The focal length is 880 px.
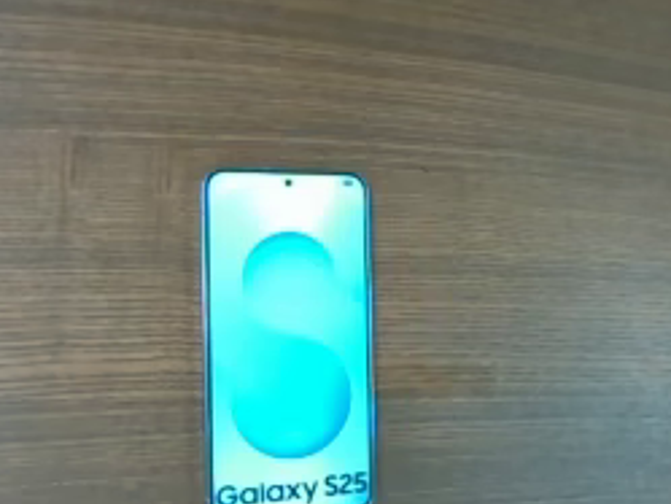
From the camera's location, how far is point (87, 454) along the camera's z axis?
354 millimetres

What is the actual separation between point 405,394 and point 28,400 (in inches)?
6.07

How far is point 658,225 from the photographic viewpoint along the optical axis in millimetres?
439

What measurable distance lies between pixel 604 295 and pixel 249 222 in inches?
7.18

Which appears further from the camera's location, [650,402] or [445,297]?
[650,402]

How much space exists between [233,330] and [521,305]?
138 millimetres

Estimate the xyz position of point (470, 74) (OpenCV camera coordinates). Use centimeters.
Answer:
(6.5, -8.4, 41.2)

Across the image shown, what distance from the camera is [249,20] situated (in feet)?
1.26

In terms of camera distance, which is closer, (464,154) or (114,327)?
(114,327)

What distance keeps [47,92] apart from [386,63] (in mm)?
143

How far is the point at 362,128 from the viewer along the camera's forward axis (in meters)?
0.40

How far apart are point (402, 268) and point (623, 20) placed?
0.18 m

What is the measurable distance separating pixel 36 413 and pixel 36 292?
4.6 cm

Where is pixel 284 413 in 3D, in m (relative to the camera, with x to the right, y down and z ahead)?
(-0.020, 0.068, 0.369)

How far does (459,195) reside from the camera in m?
0.41

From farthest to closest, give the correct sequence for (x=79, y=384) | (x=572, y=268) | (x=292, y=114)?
(x=572, y=268) > (x=292, y=114) > (x=79, y=384)

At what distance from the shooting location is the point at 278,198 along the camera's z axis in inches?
14.72

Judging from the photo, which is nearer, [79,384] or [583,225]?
[79,384]

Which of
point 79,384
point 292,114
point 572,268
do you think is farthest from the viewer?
point 572,268

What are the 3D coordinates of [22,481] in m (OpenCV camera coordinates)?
(-0.117, 0.087, 0.347)

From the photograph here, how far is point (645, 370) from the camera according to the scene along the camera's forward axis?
1.416ft

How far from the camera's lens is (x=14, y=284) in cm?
35.1

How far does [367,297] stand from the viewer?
0.39 m
